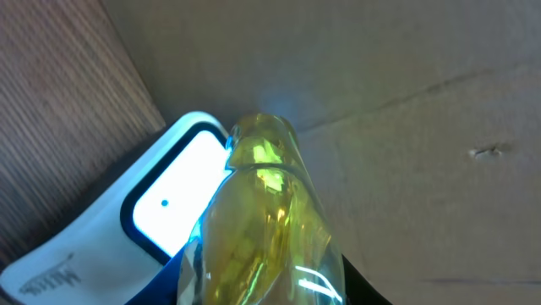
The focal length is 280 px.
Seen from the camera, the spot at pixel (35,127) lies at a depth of 17.4 centimetres.
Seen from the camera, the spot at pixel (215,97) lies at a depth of 22.9 centimetres.
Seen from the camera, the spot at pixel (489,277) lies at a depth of 18.6 centimetres.
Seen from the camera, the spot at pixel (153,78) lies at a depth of 24.6 centimetres.
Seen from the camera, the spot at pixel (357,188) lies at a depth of 20.3 centimetres.
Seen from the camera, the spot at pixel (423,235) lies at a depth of 19.5 centimetres.
